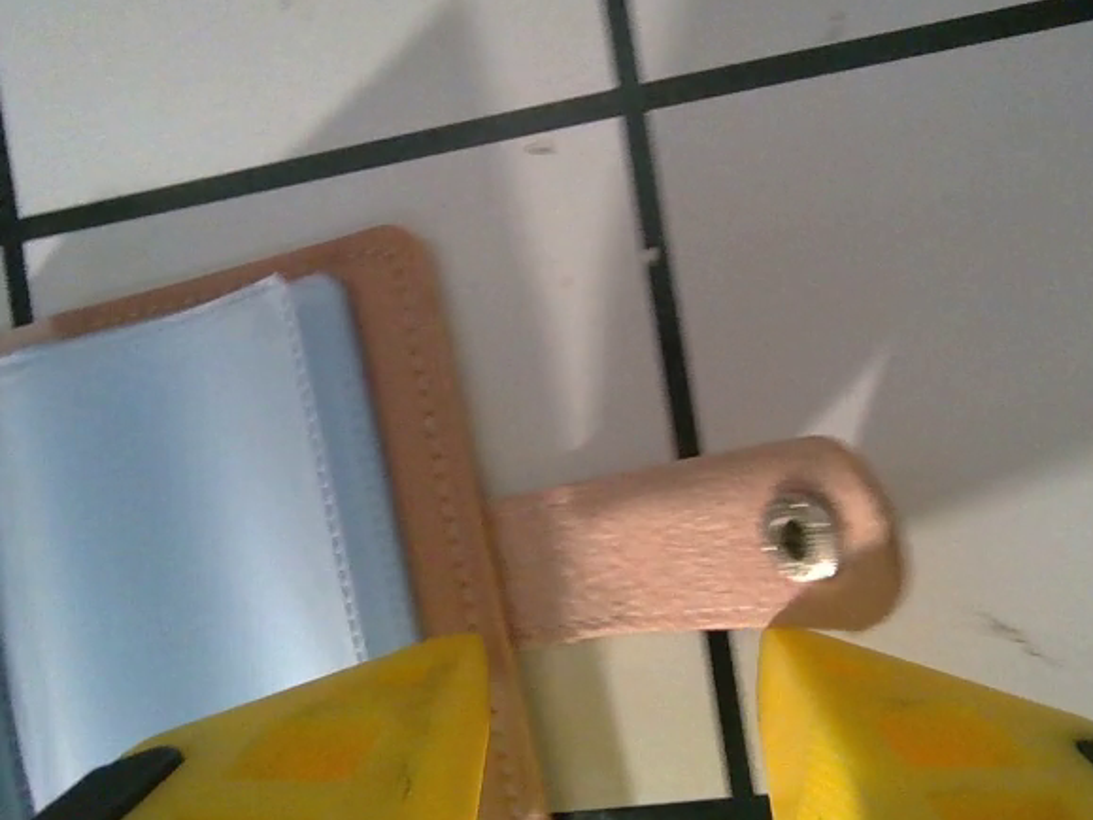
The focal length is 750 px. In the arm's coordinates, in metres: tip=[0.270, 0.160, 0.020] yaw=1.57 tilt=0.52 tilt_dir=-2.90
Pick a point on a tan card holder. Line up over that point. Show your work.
Tan card holder: at (689, 545)
Going straight down, the gripper lands at: (629, 648)
Gap right in the image ≈ 0.009 m
Gap up in the image ≈ 0.015 m
Image right, in the arm's axes = (cos(yaw), sin(yaw)) = (cos(1.57), sin(1.57)) = (0.001, 1.000)
Image up, in the arm's axes = (-sin(yaw), cos(yaw)) = (-1.000, 0.001)
Move = gap right · image right + gap up · image up = 0.009 · (0.001, 1.000) + 0.015 · (-1.000, 0.001) = (-0.015, 0.009) m
Target = tip + move = (0.270, 0.160) + (-0.015, 0.009) = (0.255, 0.169) m
Length of the move = √((-0.015)² + 0.009²) = 0.017 m
Lined up before moving (within 0.02 m)? 0.017 < 0.02, so yes
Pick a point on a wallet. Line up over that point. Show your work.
Wallet: at (246, 512)
Going straight down, the gripper lands at: (629, 648)
Gap right in the image ≈ -0.056 m
Gap up in the image ≈ 0.020 m
Image right, in the arm's axes = (cos(yaw), sin(yaw)) = (cos(1.57), sin(1.57)) = (0.001, 1.000)
Image up, in the arm's axes = (-sin(yaw), cos(yaw)) = (-1.000, 0.001)
Move = gap right · image right + gap up · image up = -0.056 · (0.001, 1.000) + 0.020 · (-1.000, 0.001) = (-0.020, -0.056) m
Target = tip + move = (0.270, 0.160) + (-0.020, -0.056) = (0.250, 0.104) m
Length of the move = √((-0.020)² + (-0.056)²) = 0.059 m
Lined up before moving (within 0.02 m)? 0.059 ≥ 0.02, so no
